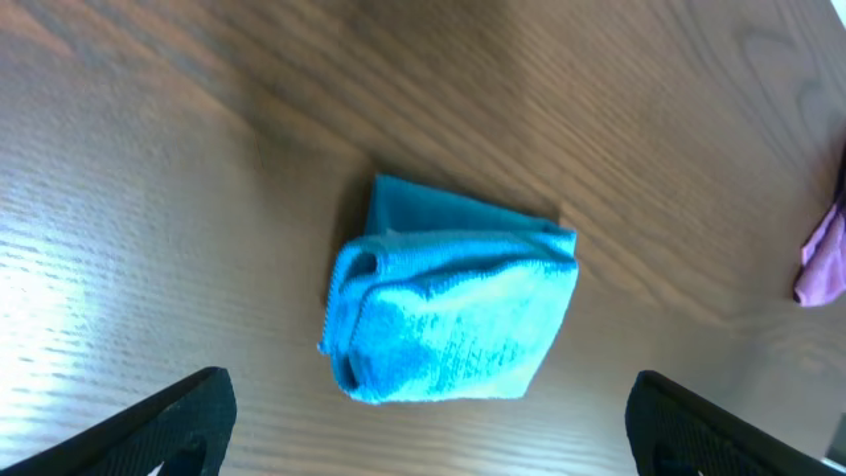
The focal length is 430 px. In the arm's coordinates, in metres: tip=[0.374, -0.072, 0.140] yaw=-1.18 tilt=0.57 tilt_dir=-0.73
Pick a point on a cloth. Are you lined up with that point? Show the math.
Cloth: at (454, 283)
Where the gripper would land: (278, 246)
Error right in the image ~ 0.070 m
Error up in the image ~ -0.014 m
Image right, in the arm's axes = (cos(yaw), sin(yaw)) = (cos(-1.18), sin(-1.18)) = (0.381, -0.925)
Image up, in the arm's axes = (-sin(yaw), cos(yaw)) = (0.925, 0.381)
Move = error right * image right + error up * image up = 0.070 * (0.381, -0.925) + (-0.014) * (0.925, 0.381) = (0.014, -0.070) m
Goal = tip + move = (0.374, -0.072) + (0.014, -0.070) = (0.388, -0.142) m
Length of the move = sqrt(0.014**2 + (-0.070)**2) = 0.071 m
Lined up (within 0.02 m)? 0.071 >= 0.02, so no
